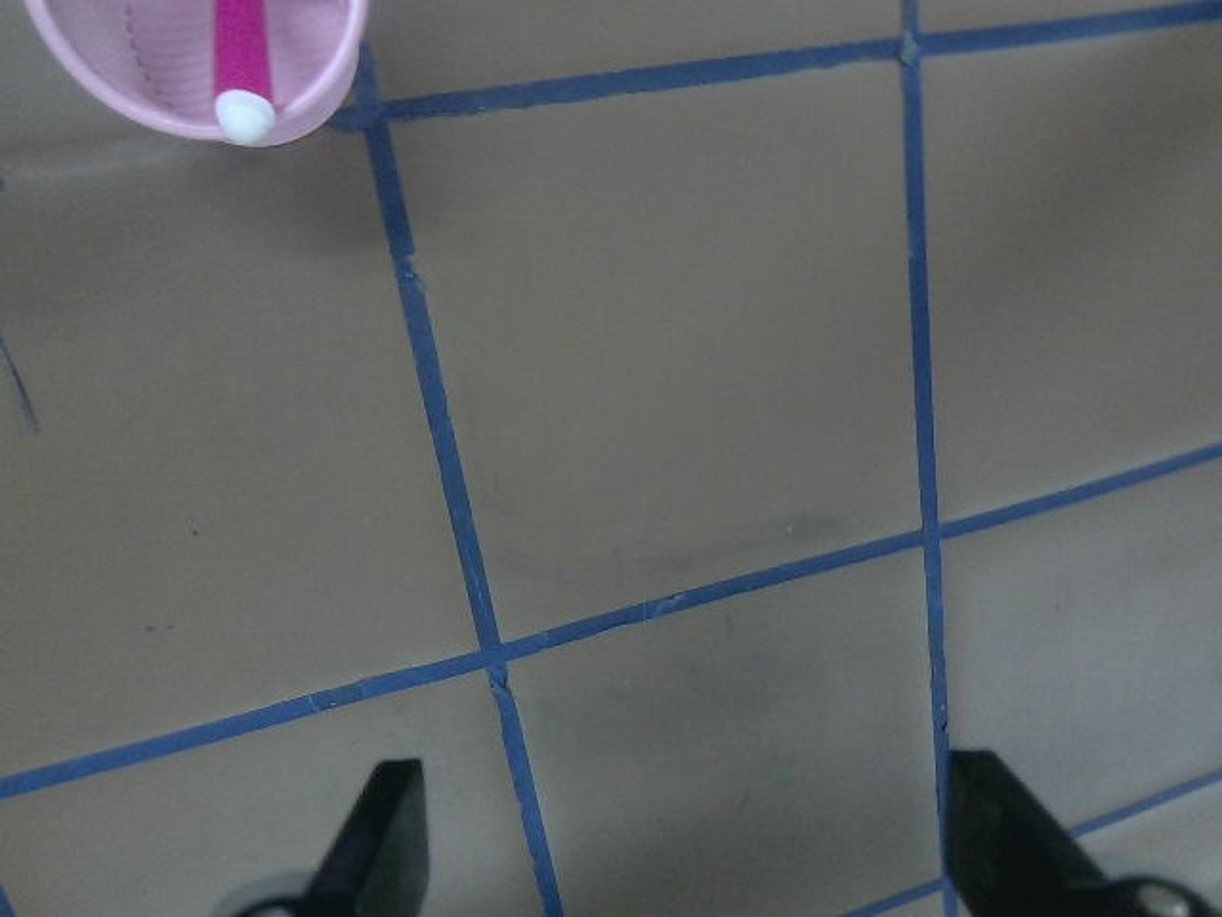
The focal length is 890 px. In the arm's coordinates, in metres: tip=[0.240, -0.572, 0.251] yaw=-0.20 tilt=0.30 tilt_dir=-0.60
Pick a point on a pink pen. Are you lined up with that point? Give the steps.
Pink pen: at (243, 65)
Going straight down, the gripper lands at: (486, 467)
Gap right in the image: about -0.075 m
Gap up in the image: about 0.146 m
Image right, in the arm's axes = (cos(yaw), sin(yaw)) = (cos(-0.20), sin(-0.20)) = (0.980, -0.199)
Image up, in the arm's axes = (-sin(yaw), cos(yaw)) = (0.199, 0.980)
Move = gap right * image right + gap up * image up = -0.075 * (0.980, -0.199) + 0.146 * (0.199, 0.980) = (-0.044, 0.158) m
New position = tip + move = (0.240, -0.572) + (-0.044, 0.158) = (0.196, -0.414) m
Length of the move = sqrt((-0.044)^2 + 0.158^2) = 0.164 m
Lined up (within 0.02 m)? 0.164 >= 0.02, so no
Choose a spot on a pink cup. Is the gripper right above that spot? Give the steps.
Pink cup: at (138, 52)
Going straight down, the gripper lands at: (486, 467)
Gap right in the image: about -0.120 m
Gap up in the image: about 0.170 m
Image right, in the arm's axes = (cos(yaw), sin(yaw)) = (cos(-0.20), sin(-0.20)) = (0.980, -0.199)
Image up, in the arm's axes = (-sin(yaw), cos(yaw)) = (0.199, 0.980)
Move = gap right * image right + gap up * image up = -0.120 * (0.980, -0.199) + 0.170 * (0.199, 0.980) = (-0.084, 0.190) m
New position = tip + move = (0.240, -0.572) + (-0.084, 0.190) = (0.156, -0.382) m
Length of the move = sqrt((-0.084)^2 + 0.190^2) = 0.208 m
Lined up (within 0.02 m)? 0.208 >= 0.02, so no
